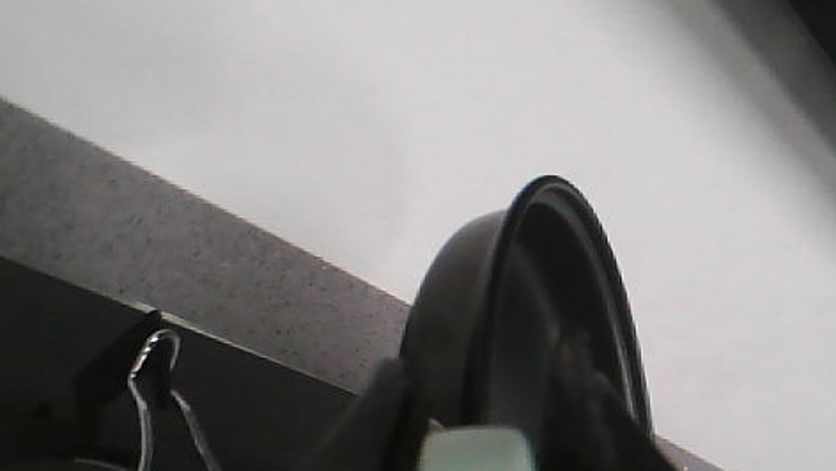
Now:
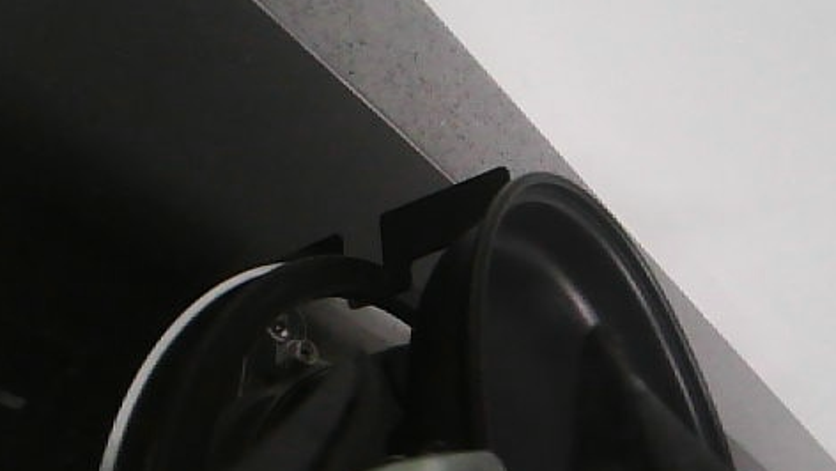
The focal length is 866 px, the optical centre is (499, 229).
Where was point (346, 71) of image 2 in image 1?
[52, 255]
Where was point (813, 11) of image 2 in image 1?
[492, 95]
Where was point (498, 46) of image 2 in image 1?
[234, 190]
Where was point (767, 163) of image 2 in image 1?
hidden
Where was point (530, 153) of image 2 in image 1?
[295, 274]
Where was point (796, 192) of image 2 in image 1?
hidden
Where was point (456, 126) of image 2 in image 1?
[195, 272]
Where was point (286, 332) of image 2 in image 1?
out of view
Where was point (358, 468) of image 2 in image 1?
on the gripper
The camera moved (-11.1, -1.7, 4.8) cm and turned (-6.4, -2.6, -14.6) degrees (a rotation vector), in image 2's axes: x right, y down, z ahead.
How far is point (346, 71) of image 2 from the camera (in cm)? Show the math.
In image 1: (52, 255)
Lens distortion: small
With the camera's turn undone = (52, 255) rotated by (6.4, 2.6, 14.6) degrees = (116, 52)
Disparity in x = 116 − 346 = -230 px
Pixels from centre = 116 − 499 = -383 px
Depth = (focal length × move right − pixels from centre × move ahead) ÷ disparity = (866 × (-11.1) − (-383) × 4.8) ÷ (-230) = (-9612.6 − (-1838.4)) ÷ (-230) = -7774.2 ÷ (-230) = 33.8 cm
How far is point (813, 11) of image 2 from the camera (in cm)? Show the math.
In image 1: (492, 95)
Lens distortion: small
With the camera's turn undone = (492, 95) rotated by (6.4, 2.6, 14.6) degrees = (579, 2)
Disparity in x = 579 − 813 = -234 px
Pixels from centre = 579 − 499 = 80 px
Depth = (focal length × move right − pixels from centre × move ahead) ÷ disparity = (866 × (-11.1) − 80 × 4.8) ÷ (-234) = (-9612.6 − 384) ÷ (-234) = -9996.6 ÷ (-234) = 42.7 cm
